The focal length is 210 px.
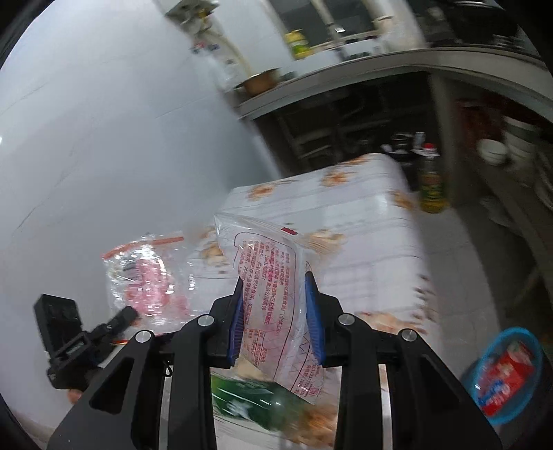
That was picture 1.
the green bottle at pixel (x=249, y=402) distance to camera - 18.2 cm
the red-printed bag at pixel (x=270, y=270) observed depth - 10.3 cm
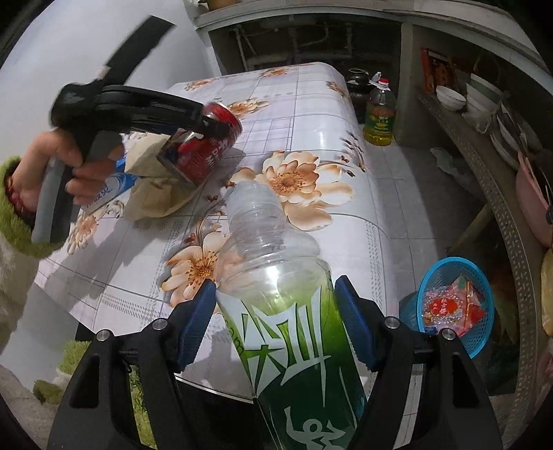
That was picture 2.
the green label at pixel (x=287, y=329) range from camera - 8.4 cm
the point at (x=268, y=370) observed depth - 7.7 cm
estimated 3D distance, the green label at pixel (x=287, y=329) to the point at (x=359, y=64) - 151.6 cm
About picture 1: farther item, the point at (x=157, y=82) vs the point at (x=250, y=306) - the point at (x=157, y=82)
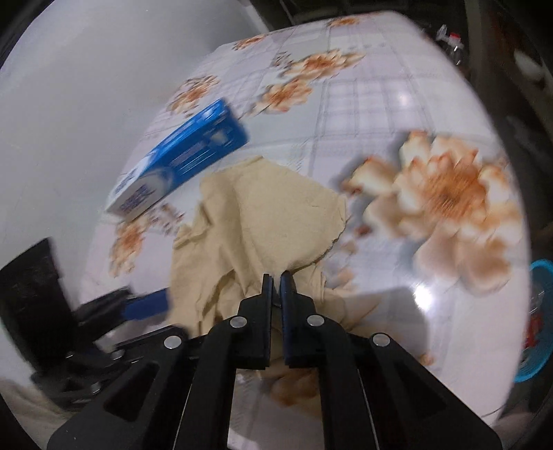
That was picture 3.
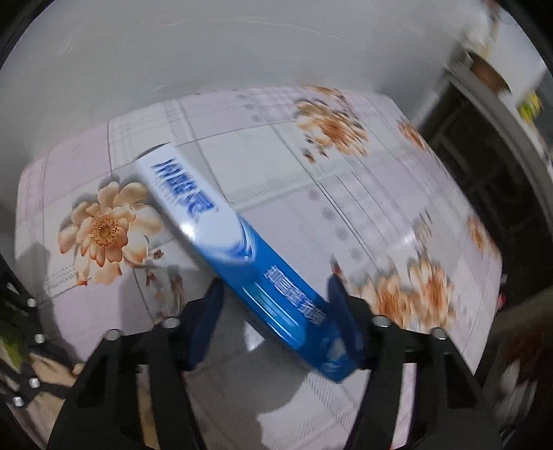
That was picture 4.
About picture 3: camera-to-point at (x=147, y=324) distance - 16.8 cm
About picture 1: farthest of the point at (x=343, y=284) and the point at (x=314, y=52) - the point at (x=314, y=52)
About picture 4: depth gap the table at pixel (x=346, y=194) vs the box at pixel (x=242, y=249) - 10.9 cm
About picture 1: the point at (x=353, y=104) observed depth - 109.8 cm
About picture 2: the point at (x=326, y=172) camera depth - 21.8 cm
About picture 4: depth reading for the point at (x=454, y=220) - 28.3 cm
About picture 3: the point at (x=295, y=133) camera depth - 17.9 cm
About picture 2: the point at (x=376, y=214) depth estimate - 20.3 cm
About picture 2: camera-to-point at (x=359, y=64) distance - 97.5 cm
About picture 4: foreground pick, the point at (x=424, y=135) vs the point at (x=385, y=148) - the point at (x=385, y=148)
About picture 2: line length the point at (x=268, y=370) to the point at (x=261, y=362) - 0.5 cm
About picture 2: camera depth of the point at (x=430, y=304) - 39.5 cm
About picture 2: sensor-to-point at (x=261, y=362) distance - 8.0 cm
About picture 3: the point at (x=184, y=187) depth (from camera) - 22.2 cm
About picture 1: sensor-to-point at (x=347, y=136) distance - 127.1 cm
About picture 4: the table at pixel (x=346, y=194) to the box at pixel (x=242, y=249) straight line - 15.6 cm
